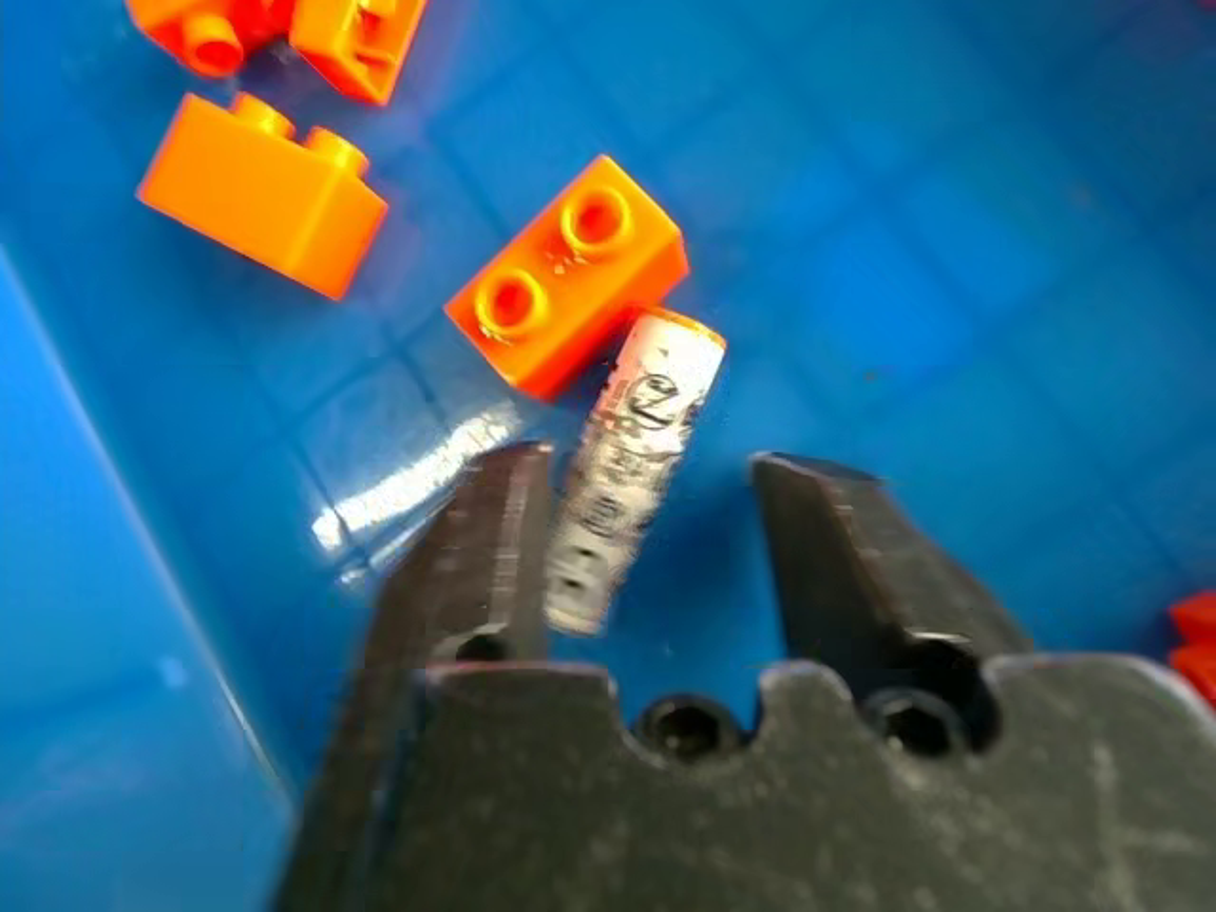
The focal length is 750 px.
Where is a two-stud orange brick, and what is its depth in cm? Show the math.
Location: (563, 272)
Edge pixels: (490, 365), (654, 204)
Size in the image = √((654 − 490)² + (365 − 204)²) = 230 px
Physical size ≈ 3.1 cm
Distance = focal length × physical size / size in the image = 750 × 3.1 / 230 = 10.1 cm
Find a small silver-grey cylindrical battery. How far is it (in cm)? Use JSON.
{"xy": [627, 472], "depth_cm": 10.6}
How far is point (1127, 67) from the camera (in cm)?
10.7
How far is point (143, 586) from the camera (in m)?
0.123
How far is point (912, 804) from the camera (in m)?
0.050
